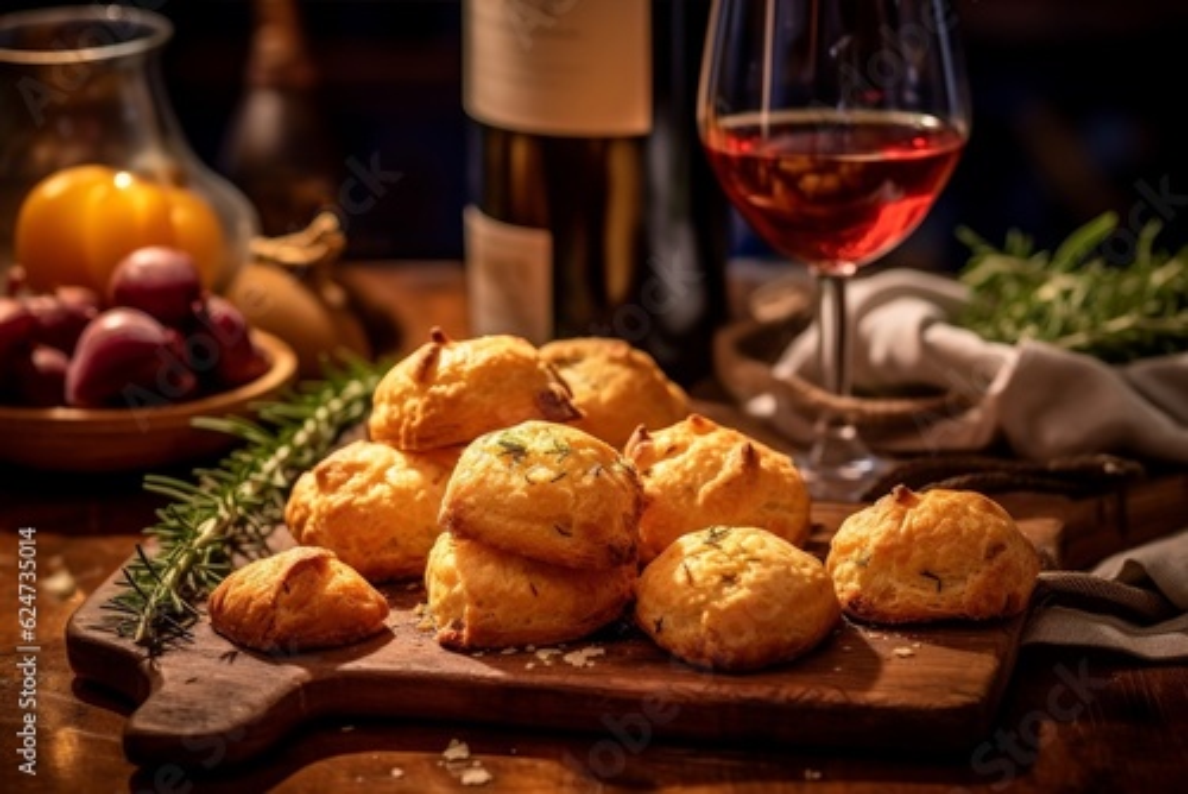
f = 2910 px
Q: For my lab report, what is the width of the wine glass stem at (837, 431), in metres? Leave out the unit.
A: 0.011
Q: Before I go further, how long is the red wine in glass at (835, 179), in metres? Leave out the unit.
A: 0.076
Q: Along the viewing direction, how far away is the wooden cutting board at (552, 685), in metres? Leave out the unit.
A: 0.794
